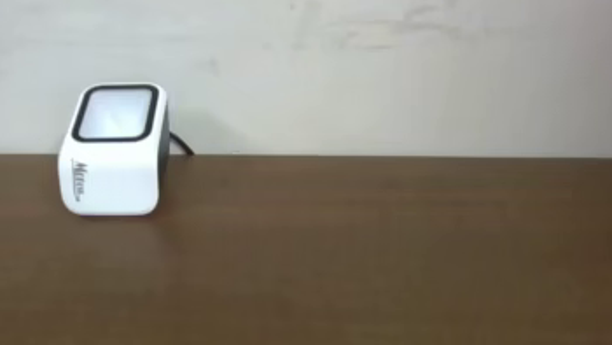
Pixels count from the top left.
Of point [511, 214] and point [521, 132], the more remote from the camera is point [521, 132].
The estimated distance from point [511, 214] to point [315, 286] is 0.21 meters.
Looking at point [263, 48] and point [153, 293], the one further back is point [263, 48].
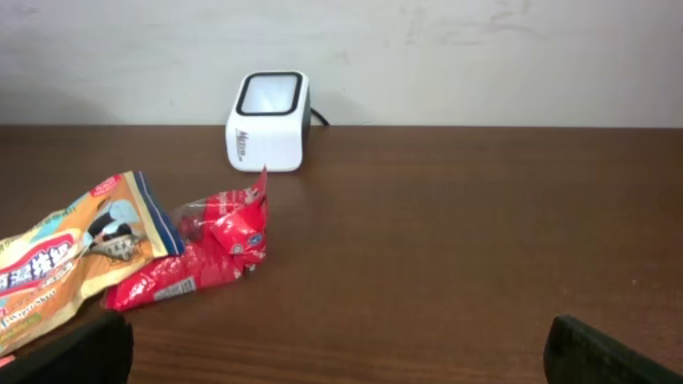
Of point [146, 155] and point [522, 336], the more remote from the camera is point [146, 155].
The estimated distance from point [23, 246] to point [146, 155] is 0.26 meters.
Looking at point [243, 131] and point [466, 104], the one further back is point [466, 104].
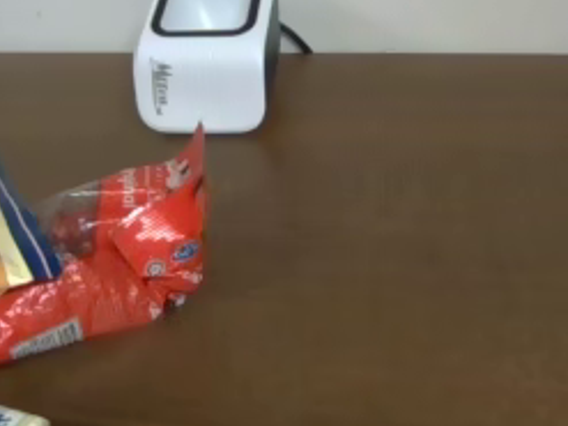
Of point [146, 335] and point [102, 63], the more remote from the camera is point [102, 63].
The estimated distance from point [394, 93] to point [146, 335] is 0.29 meters.
Looking at point [258, 286] and point [394, 93], the one further back is point [394, 93].
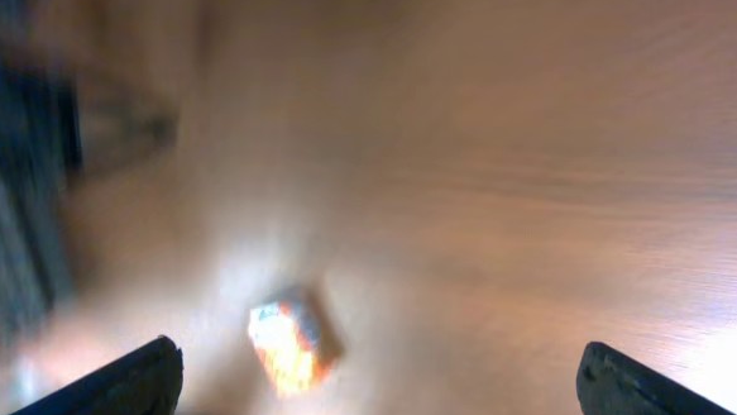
Of point [357, 124] and point [589, 260], the more remote from the camera is point [357, 124].
The estimated distance from point [620, 410] to point [429, 60] is 0.25 meters.
Looking at point [583, 86] and point [448, 215], the one further back is point [448, 215].
